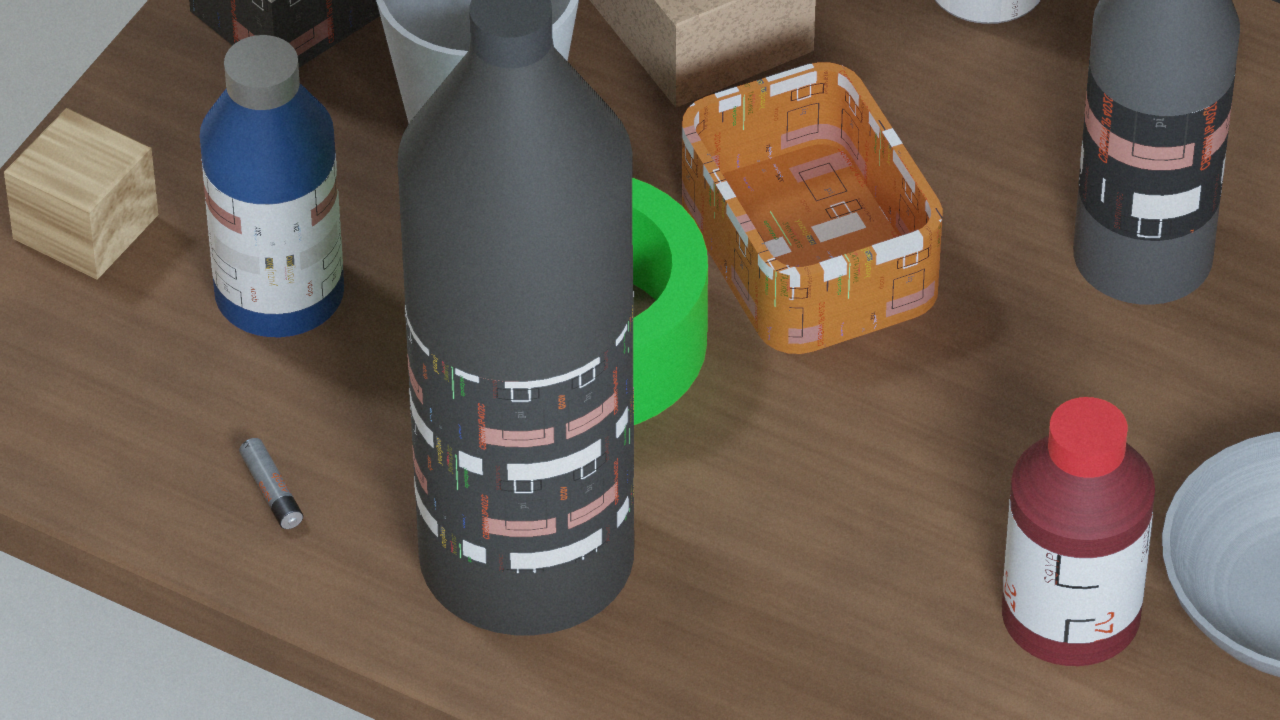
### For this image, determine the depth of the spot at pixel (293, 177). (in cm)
Roughly 215 cm

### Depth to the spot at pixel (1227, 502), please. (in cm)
Roughly 214 cm

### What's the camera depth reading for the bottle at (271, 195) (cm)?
Roughly 216 cm

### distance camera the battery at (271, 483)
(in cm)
Roughly 216 cm

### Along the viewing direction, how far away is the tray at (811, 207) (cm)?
Roughly 227 cm

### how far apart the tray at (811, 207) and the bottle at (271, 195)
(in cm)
Roughly 25 cm

